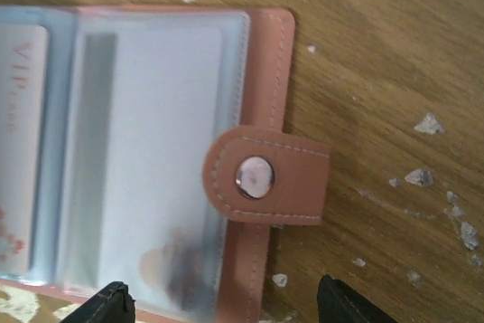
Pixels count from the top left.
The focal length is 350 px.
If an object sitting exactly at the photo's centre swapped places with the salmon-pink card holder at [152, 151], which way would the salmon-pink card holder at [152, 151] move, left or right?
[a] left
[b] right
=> b
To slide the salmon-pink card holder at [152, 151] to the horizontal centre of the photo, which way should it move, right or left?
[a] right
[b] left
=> a
